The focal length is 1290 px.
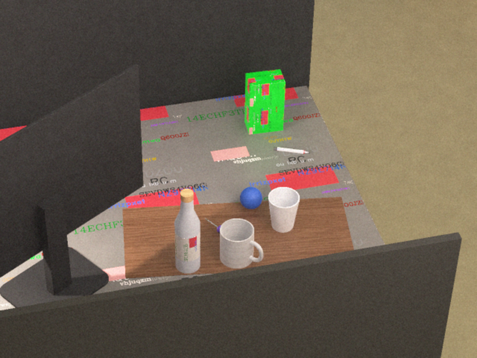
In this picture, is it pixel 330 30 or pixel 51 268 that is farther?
pixel 330 30

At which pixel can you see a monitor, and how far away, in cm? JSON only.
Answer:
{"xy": [66, 188], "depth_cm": 290.1}

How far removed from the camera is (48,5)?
10.803 feet

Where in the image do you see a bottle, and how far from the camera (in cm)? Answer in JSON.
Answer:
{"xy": [187, 235], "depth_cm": 300.4}

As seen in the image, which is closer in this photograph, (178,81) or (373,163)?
(178,81)

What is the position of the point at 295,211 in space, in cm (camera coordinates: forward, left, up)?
(316.2, -14.0, -8.0)

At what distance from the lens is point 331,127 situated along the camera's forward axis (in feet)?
16.053

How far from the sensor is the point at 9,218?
9.192 ft

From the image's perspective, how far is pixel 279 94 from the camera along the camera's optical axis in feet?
11.236

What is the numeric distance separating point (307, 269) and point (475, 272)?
1.813m

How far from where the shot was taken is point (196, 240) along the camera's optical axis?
3.027 m

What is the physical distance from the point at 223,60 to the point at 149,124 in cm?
27.2

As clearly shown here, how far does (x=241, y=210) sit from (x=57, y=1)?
71.3 cm

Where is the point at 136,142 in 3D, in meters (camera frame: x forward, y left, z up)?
(3.015, 0.238, 0.086)

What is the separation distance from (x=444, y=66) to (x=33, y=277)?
261.4cm

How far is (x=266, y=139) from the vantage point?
3480 mm

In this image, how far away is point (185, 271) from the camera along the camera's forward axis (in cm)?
308.2

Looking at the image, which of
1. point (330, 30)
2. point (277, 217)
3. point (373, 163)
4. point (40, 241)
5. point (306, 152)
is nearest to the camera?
point (40, 241)

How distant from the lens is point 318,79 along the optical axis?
16.819ft
